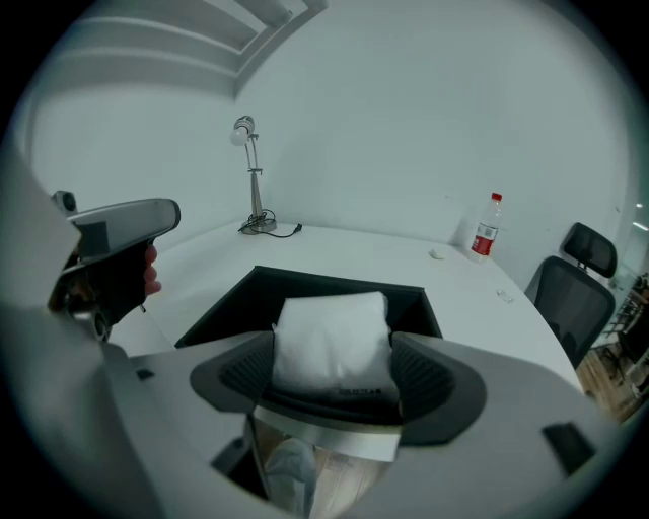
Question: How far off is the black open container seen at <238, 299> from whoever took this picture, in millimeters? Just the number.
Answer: 150

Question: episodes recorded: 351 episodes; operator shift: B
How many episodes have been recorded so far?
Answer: So far, 351 episodes have been recorded.

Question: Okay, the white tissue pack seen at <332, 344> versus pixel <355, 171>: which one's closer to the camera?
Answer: white tissue pack seen at <332, 344>

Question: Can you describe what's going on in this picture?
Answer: A wrist or gripper camera looks over a white table where a white soft-looking package sits between the gripper's jaws at a black bin, with a lamp, a bottle and an office chair beyond.

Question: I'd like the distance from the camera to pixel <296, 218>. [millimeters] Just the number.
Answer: 699

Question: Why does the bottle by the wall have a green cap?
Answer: The bottle's cap is actually red, not green.

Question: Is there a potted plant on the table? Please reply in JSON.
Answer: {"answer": "no"}

